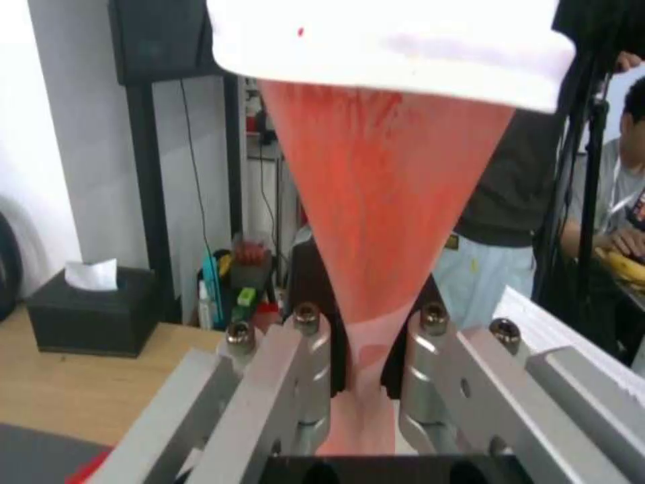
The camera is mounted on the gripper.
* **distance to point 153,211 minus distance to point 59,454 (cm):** 31.6
